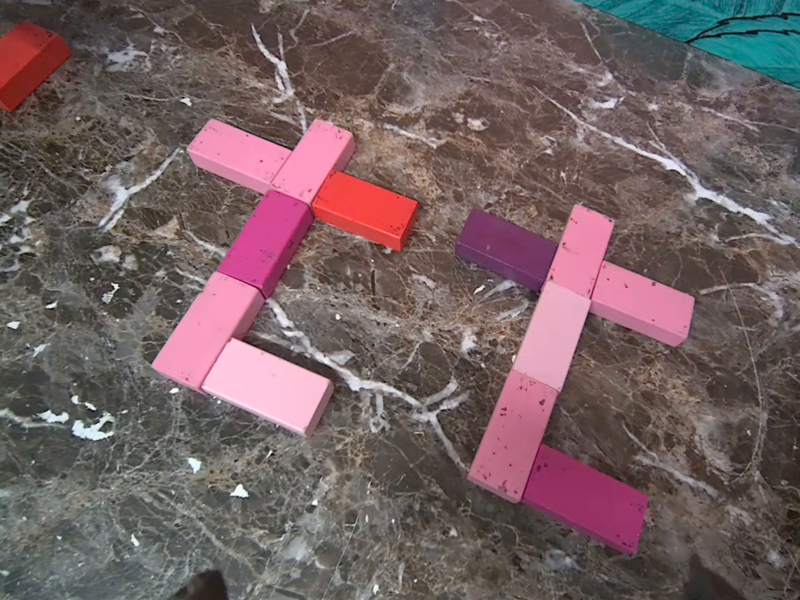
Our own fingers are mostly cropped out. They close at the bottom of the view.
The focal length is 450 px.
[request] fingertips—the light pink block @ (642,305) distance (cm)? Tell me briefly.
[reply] 22.5 cm from the fingertips.
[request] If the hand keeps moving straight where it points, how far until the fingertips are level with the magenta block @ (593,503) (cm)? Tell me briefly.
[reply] 10.8 cm forward.
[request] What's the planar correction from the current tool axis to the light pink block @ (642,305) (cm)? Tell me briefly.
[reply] Go 11.4 cm right and 2.0 cm down.
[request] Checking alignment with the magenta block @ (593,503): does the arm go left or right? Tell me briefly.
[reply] Pretty sure it's right.
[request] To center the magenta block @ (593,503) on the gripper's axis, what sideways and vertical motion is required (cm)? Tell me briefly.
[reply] Move 7.1 cm right and 8.7 cm down.
